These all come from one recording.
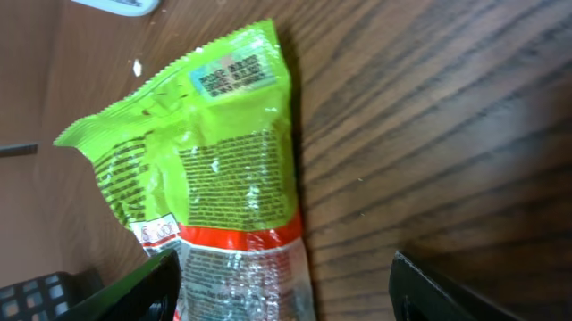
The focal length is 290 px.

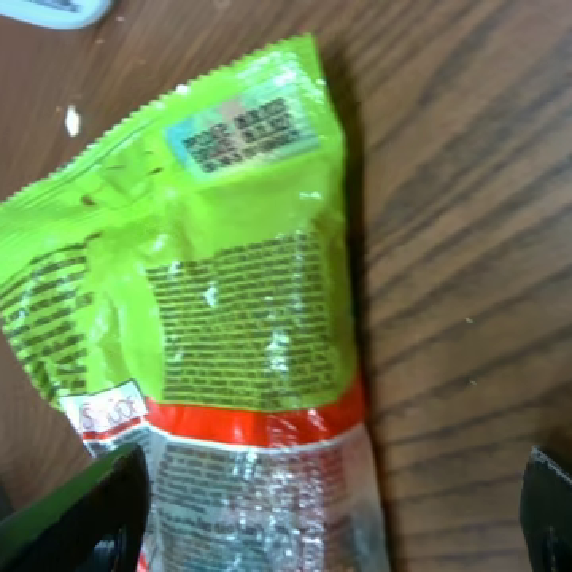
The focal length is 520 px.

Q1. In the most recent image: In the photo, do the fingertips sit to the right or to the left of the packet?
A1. Right

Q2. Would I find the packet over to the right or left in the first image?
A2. Left

